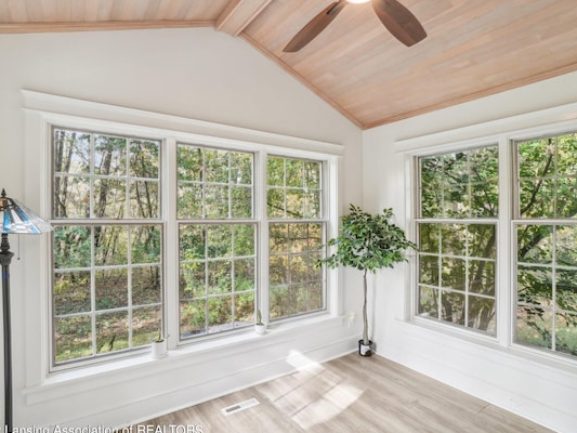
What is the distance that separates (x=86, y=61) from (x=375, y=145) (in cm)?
295

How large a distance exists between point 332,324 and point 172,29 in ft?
10.7

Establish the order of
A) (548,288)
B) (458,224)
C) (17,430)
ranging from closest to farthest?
(17,430) < (548,288) < (458,224)

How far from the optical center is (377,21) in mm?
2483

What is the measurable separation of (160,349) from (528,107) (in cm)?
351

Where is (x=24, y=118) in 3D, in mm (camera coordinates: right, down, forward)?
(-1720, -636, 1968)

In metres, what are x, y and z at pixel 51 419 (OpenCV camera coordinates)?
(-1.59, 1.36, 2.01)

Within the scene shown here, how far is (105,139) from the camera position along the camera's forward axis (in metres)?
2.37

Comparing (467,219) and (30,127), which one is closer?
(30,127)

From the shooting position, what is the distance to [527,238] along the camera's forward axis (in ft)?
9.14

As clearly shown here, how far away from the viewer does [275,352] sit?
10.1ft

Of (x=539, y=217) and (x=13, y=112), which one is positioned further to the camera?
(x=539, y=217)

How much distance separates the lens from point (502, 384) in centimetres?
274

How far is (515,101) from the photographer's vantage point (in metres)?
2.75

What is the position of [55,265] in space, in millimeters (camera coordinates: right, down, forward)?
(-1659, 351, 2155)

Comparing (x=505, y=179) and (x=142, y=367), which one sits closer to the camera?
(x=142, y=367)

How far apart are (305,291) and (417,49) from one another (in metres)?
2.51

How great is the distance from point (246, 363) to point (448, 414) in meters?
1.71

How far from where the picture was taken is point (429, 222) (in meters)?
3.42

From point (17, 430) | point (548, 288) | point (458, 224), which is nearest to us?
point (17, 430)

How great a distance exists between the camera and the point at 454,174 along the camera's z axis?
326 centimetres

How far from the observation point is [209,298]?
2.85 meters

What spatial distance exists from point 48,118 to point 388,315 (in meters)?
3.62
